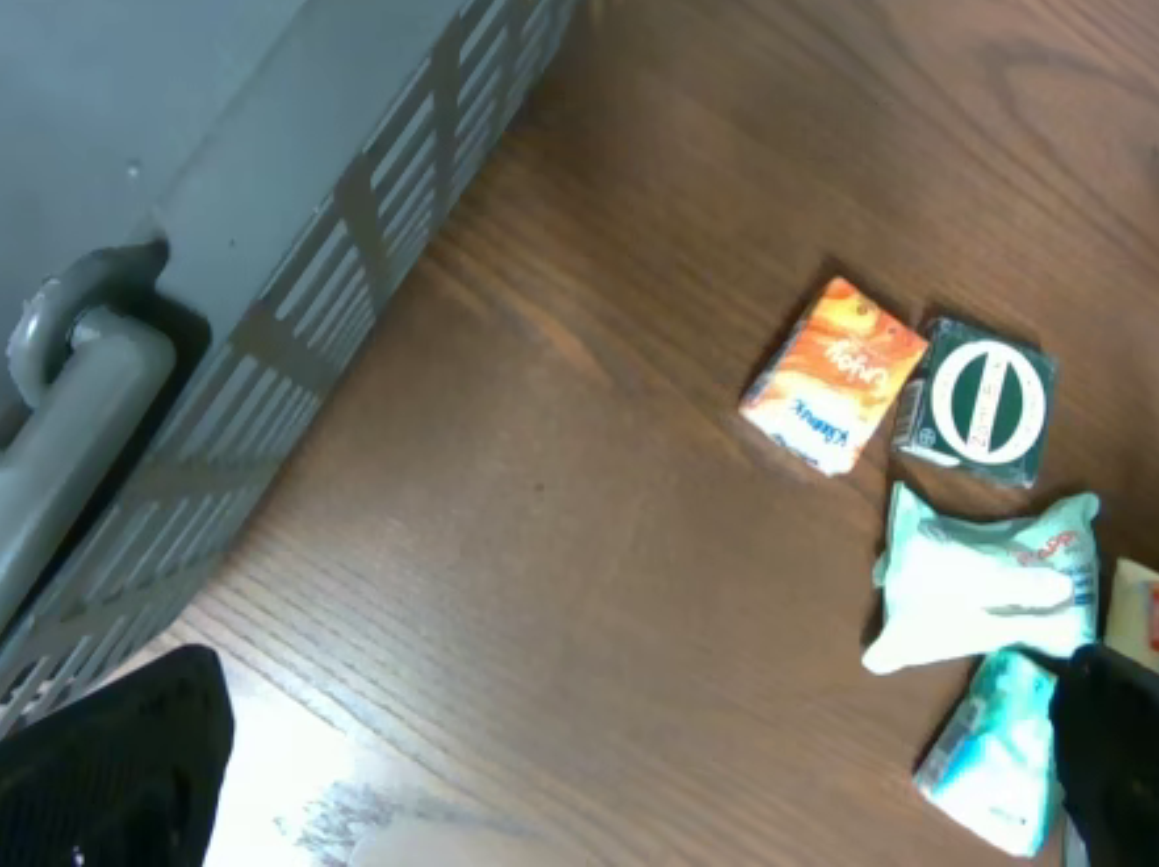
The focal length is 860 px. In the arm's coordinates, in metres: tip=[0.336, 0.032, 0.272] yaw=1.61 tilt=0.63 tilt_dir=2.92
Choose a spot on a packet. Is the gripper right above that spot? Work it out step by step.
Packet: pixel (986, 581)
Spot straight below the gripper: (507, 570)
Gap right in the picture ≈ 0.202 m
Gap up in the picture ≈ -0.004 m
Picture right, in the arm's axes = (cos(yaw), sin(yaw)) = (cos(1.61), sin(1.61)) = (-0.039, 0.999)
Picture up, in the arm's axes = (-sin(yaw), cos(yaw)) = (-0.999, -0.039)
Move = gap right × picture right + gap up × picture up = 0.202 × (-0.039, 0.999) + (-0.004) × (-0.999, -0.039) = (-0.004, 0.202) m
Goal = tip + move = (0.336, 0.032) + (-0.004, 0.202) = (0.332, 0.234) m
Length of the move = √((-0.004)² + 0.202²) = 0.202 m
Lined up (within 0.02 m)? 0.202 ≥ 0.02, so no
